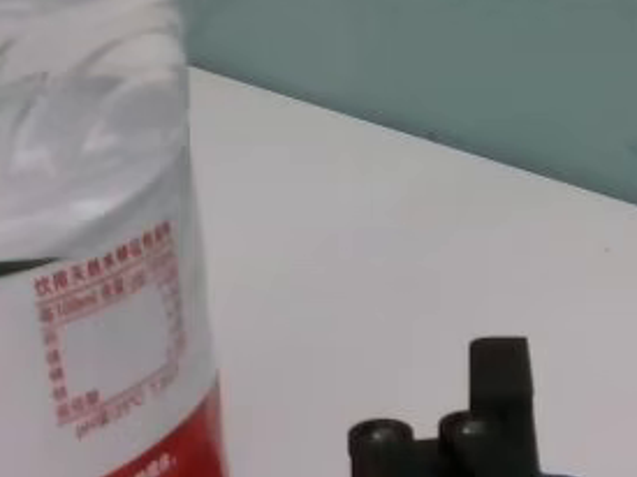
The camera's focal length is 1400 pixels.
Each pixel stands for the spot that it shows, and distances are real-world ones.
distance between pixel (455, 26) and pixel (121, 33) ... 35 cm
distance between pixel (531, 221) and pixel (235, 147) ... 13 cm
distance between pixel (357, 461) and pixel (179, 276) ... 4 cm
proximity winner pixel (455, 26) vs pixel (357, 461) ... pixel (357, 461)
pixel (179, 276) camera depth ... 18 cm
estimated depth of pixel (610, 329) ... 39 cm
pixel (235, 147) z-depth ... 54 cm
